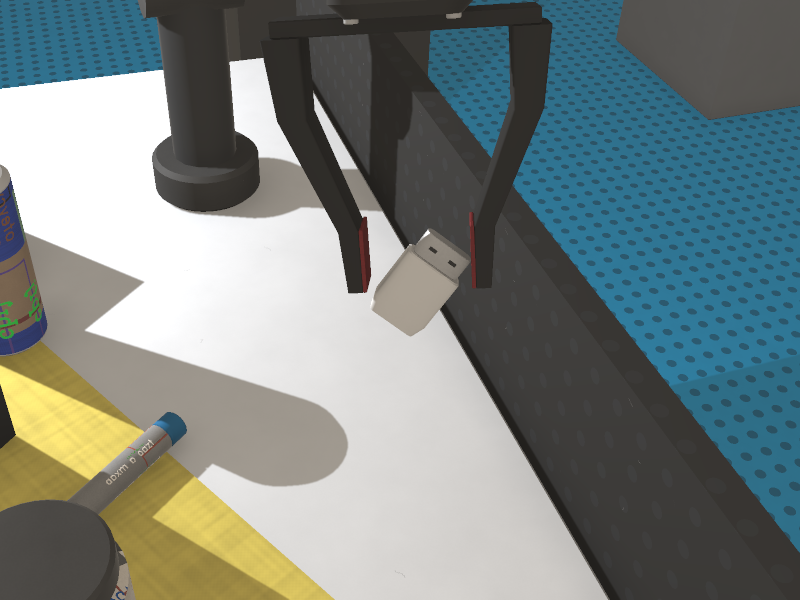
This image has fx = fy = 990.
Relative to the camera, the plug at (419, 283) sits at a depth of 0.37 metres.
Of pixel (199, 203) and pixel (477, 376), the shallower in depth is pixel (477, 376).
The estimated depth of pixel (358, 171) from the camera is 0.90 metres.
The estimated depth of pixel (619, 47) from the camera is 3.03 metres.
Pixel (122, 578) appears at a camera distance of 0.43 metres.
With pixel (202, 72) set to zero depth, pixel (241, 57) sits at 1.55 metres.
